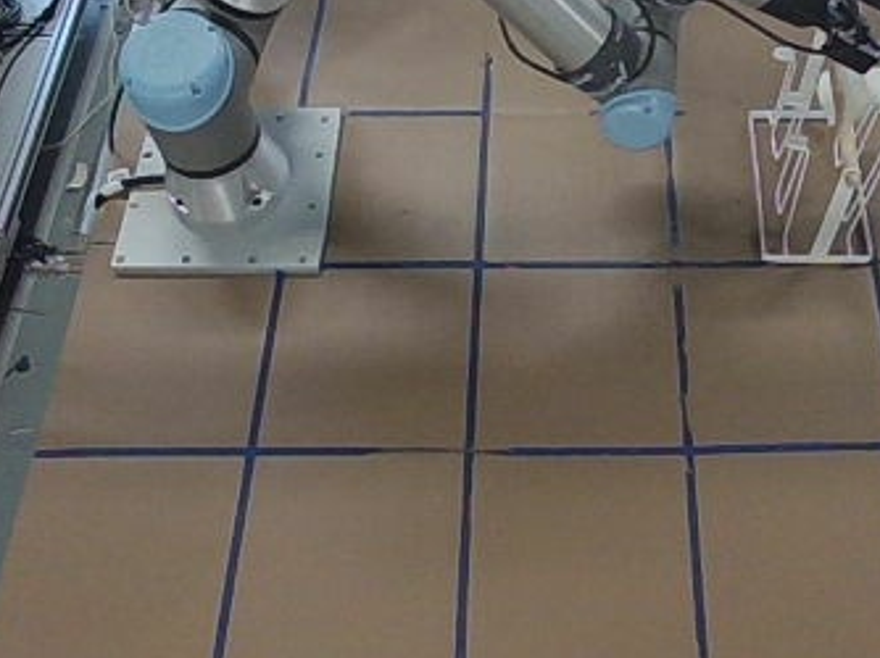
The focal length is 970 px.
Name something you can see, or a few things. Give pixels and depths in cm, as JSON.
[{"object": "white wire cup rack", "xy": [810, 206], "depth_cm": 121.2}]
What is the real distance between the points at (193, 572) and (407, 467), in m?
0.239
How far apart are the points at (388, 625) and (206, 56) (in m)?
0.622
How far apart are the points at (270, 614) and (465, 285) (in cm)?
42.4
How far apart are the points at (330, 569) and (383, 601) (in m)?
0.066
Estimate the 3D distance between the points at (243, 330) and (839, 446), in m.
0.692
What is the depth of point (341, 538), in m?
1.016
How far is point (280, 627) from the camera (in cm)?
97.4
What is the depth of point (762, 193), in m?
1.223
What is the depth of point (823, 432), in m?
1.067
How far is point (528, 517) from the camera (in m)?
1.027
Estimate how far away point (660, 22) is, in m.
1.016
